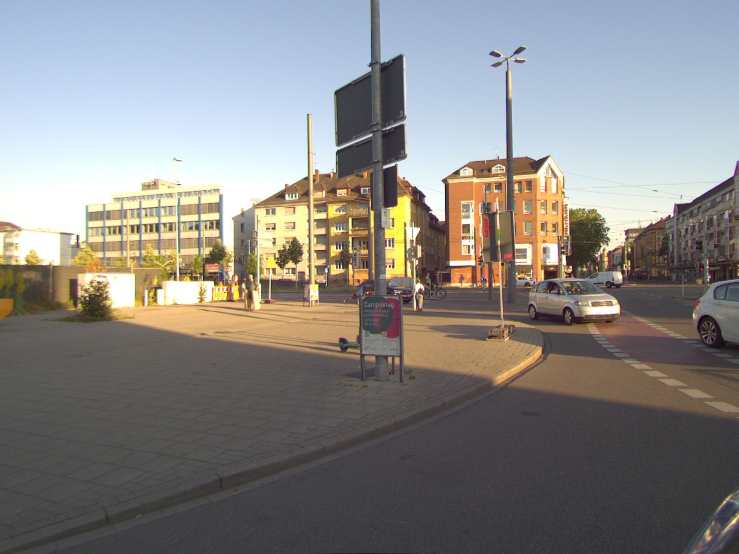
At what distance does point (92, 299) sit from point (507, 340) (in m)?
16.4

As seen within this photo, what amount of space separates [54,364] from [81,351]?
6.30 feet

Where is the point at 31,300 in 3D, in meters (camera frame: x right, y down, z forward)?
(-16.74, 1.12, 22.85)

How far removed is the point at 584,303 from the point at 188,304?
2078 cm

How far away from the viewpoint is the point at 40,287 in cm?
2323

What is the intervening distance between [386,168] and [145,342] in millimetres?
8541

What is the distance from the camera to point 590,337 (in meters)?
11.7

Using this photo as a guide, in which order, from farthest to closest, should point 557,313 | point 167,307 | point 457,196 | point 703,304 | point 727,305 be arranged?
point 457,196 → point 167,307 → point 557,313 → point 703,304 → point 727,305

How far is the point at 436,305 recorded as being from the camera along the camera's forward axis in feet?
81.3

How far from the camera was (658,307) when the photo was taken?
19.1 m

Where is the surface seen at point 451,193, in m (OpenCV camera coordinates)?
(13.14, -12.98, 73.59)

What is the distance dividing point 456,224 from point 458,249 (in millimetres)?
3887

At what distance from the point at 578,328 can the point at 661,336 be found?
2612 mm

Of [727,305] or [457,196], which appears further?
[457,196]

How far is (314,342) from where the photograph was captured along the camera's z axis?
11162 mm

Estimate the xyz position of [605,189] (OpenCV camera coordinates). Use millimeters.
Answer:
(13885, -4970, 26796)

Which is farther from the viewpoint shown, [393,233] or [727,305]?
[393,233]

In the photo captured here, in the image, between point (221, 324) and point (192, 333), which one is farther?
point (221, 324)

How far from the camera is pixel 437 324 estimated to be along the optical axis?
48.9 feet

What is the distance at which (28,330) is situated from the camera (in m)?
14.5

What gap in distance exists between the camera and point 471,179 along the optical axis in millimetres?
72568

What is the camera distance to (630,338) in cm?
1097

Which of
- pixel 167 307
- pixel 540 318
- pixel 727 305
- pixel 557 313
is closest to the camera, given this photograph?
pixel 727 305
